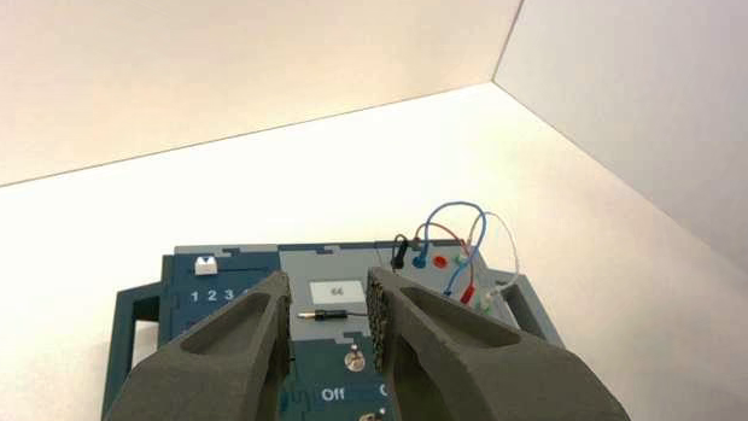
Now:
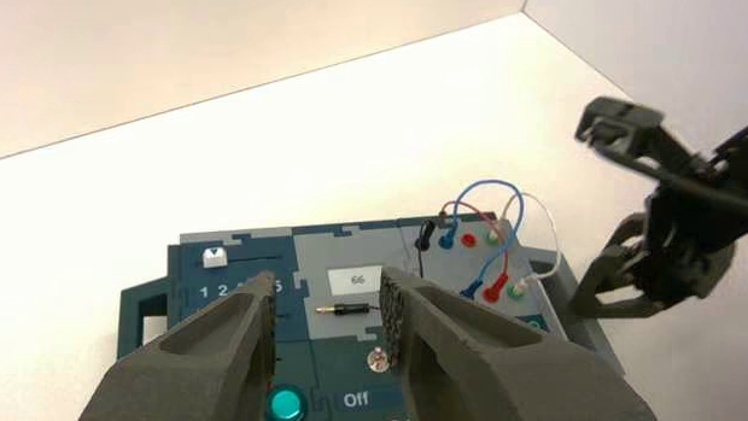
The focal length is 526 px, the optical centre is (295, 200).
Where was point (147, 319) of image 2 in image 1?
[138, 320]
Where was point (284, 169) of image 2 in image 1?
[272, 205]
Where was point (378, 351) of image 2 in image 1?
[355, 352]
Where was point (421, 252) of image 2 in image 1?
[396, 270]
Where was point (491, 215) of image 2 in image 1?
[460, 241]
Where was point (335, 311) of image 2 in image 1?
[317, 316]
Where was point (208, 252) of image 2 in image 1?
[199, 260]
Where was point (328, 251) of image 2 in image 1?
[311, 266]
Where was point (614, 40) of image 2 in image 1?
[571, 105]
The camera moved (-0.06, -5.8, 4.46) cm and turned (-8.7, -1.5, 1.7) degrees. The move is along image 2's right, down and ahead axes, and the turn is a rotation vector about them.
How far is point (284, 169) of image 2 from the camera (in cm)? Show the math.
Same point in image 1: (272, 205)
Lens distortion: small
Without the rotation = (272, 205) rotated by (8.7, 1.5, -1.7) degrees = (285, 125)
Parallax in y = 125 − 169 = -44 px
Pixels from centre = 125 − 200 = -75 px
Depth = (focal length × move down − pixels from centre × move ahead) / parallax = (526 × (-5.8) − (-75) × 4.46) / (-44) = (-3050.8 − (-334.5)) / (-44) = -2716.3 / (-44) = 61.7 cm
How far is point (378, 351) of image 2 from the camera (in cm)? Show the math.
Same point in image 1: (355, 352)
Lens distortion: small
Without the rotation = (355, 352) rotated by (8.7, 1.5, -1.7) degrees = (370, 267)
Parallax in y = 267 − 351 = -84 px
Pixels from centre = 267 − 200 = 67 px
Depth = (focal length × move down − pixels from centre × move ahead) / parallax = (526 × (-5.8) − 67 × 4.46) / (-84) = (-3050.8 − 298.82) / (-84) = -3349.62 / (-84) = 39.9 cm
